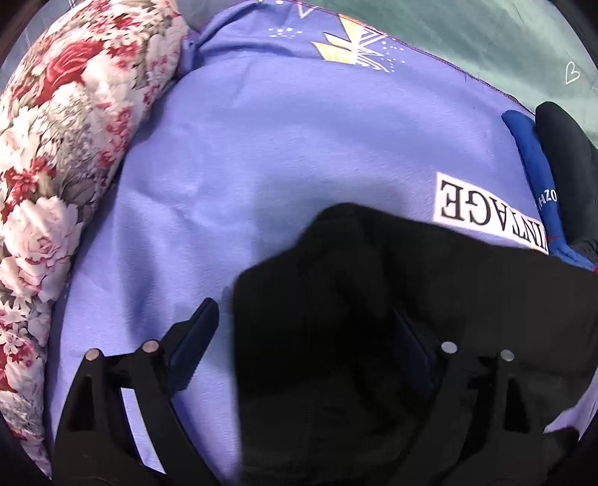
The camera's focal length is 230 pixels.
Q1. How far is the spot at pixel column 168, row 210 located from the spot at pixel column 307, row 125 (meters)? Roughly is fine. Number only.
A1. 0.12

Q2. Estimate the extra distance from the camera to the spot at pixel column 168, row 210 compared with the spot at pixel column 446, row 331. Use meters. Roughly is fine. Number only.
A2. 0.04

Q3. I want to know how far the spot at pixel column 304, row 295 is from the camera. Use meters. Roughly is fine. Number only.
A3. 0.11

Q4. Is the spot at pixel column 400, row 115 nearer the camera than the spot at pixel column 226, row 267 is?
A4. no

Q5. Compared with the spot at pixel column 470, row 334, is the spot at pixel column 307, row 125 closer to the camera?
A5. no

